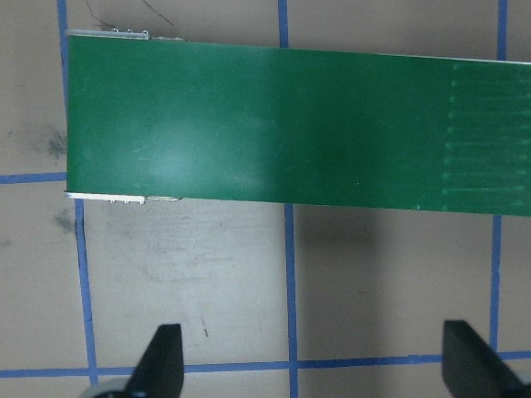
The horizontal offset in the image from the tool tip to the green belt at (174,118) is 111 mm to the left.
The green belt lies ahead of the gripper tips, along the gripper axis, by 263 mm.
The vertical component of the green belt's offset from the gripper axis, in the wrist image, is 89 mm up.
